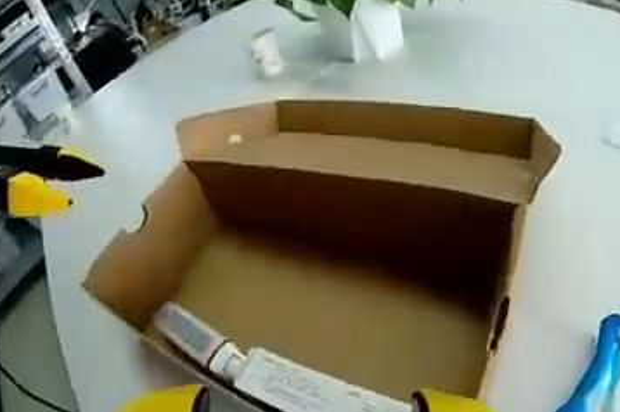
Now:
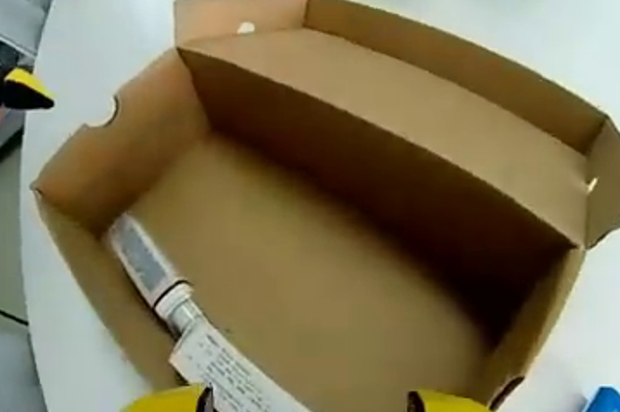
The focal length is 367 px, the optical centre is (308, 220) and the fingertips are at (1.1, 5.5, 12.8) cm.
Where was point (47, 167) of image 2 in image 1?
[92, 269]
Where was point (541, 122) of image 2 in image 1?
[486, 147]
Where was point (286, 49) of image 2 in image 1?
[272, 147]
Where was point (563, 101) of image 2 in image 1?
[495, 122]
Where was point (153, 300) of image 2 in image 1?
[205, 360]
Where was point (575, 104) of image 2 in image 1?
[505, 120]
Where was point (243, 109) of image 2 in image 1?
[246, 200]
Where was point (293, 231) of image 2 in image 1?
[311, 285]
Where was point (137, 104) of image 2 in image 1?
[162, 211]
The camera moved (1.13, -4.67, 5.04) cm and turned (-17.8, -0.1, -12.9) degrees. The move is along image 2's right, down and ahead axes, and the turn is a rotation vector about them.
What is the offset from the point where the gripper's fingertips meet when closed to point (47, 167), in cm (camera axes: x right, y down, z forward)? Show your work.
In image 1: (92, 269)
Lens distortion: too large to triangulate
Depth by eye ≈ 21.0 cm
Right of the camera ≈ -18.5 cm
Down from the camera ≈ -3.8 cm
Offset = (right, down, depth) − fingertips = (-18.5, -3.8, 21.0) − (1.1, 5.5, 12.8) = (-19.6, -9.3, 8.2) cm
Between the fingers? no
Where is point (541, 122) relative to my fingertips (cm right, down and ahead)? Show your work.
In image 1: (486, 147)
Lens distortion: too large to triangulate
Depth by eye ≈ 23.2 cm
Right of the camera ≈ 17.8 cm
Down from the camera ≈ -7.5 cm
Offset = (right, down, depth) − fingertips = (17.8, -7.5, 23.2) − (1.1, 5.5, 12.8) = (16.7, -13.0, 10.4) cm
Between the fingers? no
